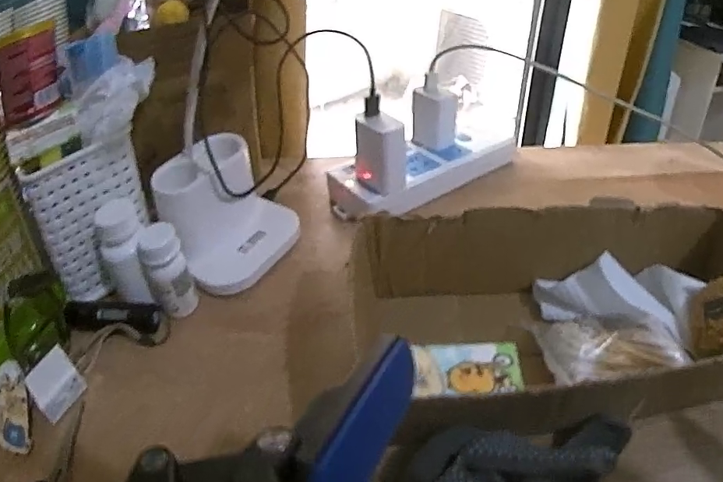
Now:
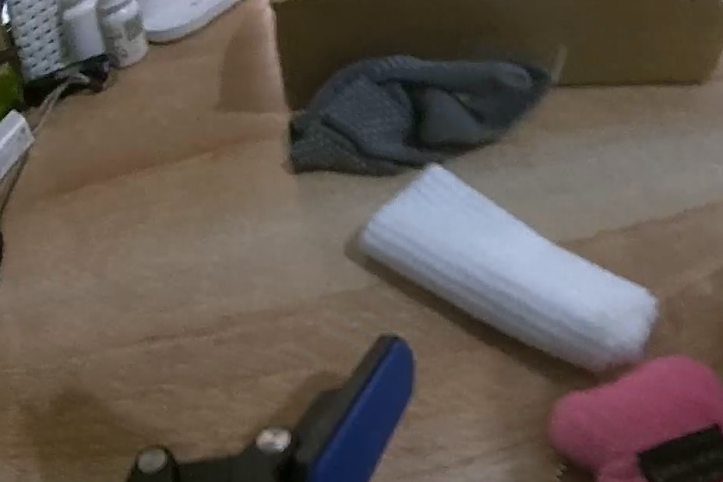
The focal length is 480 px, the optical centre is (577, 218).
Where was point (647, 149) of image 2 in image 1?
out of view
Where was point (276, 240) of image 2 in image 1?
out of view
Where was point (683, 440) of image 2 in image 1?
out of view
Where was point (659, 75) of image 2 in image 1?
out of view
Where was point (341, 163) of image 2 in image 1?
out of view
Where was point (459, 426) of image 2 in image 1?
out of view
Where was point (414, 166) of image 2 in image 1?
out of view
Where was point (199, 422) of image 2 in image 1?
out of view
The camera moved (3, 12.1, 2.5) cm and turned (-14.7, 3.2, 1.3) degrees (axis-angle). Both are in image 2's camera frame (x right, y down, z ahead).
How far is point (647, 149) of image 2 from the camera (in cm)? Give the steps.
Match in image 1: out of view, so can't triangulate
Estimated depth ≈ 24.0 cm
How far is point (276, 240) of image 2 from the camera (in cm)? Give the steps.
Match in image 1: out of view, so can't triangulate
Estimated depth ≈ 16.1 cm
